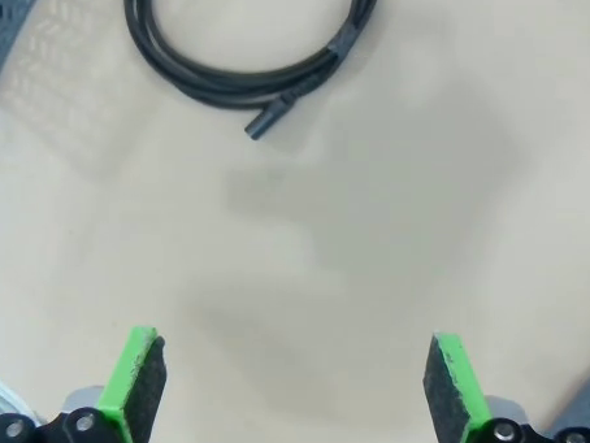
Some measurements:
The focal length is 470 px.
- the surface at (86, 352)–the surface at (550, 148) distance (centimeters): 38.9
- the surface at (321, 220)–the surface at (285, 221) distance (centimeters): 2.4
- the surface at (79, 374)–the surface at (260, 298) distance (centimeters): 19.1
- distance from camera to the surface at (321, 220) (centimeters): 30.7
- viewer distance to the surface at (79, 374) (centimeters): 37.3
